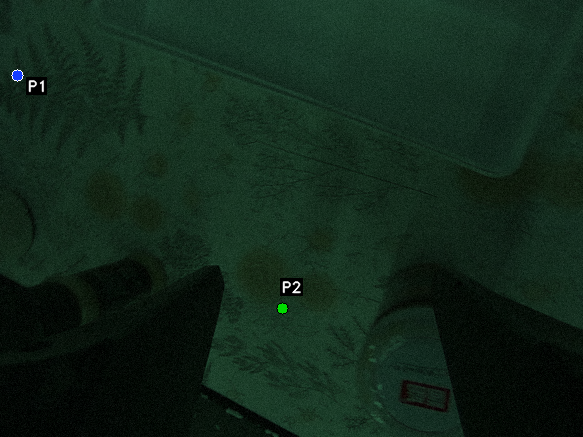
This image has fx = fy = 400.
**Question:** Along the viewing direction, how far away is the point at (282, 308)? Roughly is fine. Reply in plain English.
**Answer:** 0.29 m or so.

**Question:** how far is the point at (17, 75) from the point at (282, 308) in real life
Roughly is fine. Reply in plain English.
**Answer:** That's roughly 0.29 m.

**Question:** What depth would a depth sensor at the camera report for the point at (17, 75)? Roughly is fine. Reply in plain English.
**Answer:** Its depth is about 0.34 m.

